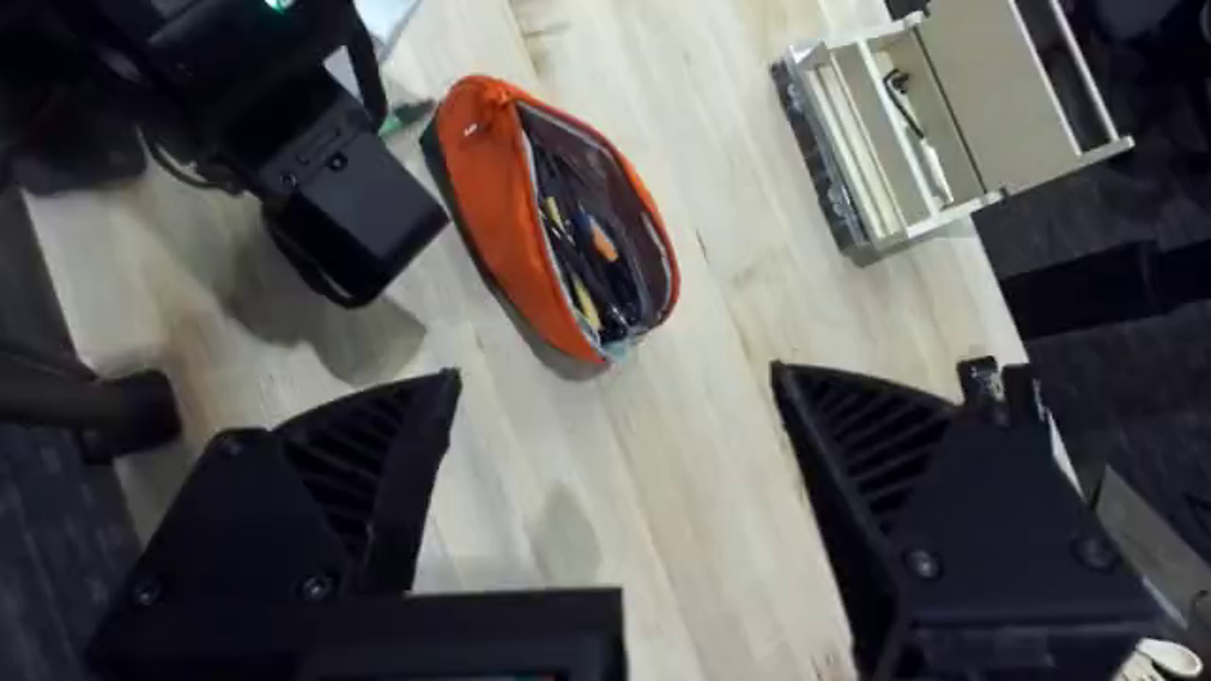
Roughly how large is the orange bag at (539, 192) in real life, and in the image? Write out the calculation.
True span ≈ 22.0 cm
Edge pixels: (458, 84), (644, 332)
Span in the image = √((644 - 458)² + (332 - 84)²) = 310 px
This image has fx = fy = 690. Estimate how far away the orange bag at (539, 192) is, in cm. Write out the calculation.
Depth = focal length · true span / span in the image = 690 · 22.0 / 310 = 49.0 cm
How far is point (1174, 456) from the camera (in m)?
1.914
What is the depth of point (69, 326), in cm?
43.3
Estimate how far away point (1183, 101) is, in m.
2.159
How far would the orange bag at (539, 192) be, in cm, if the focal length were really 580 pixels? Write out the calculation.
Depth = focal length · true span / span in the image = 580 · 22.0 / 310 = 41.2 cm
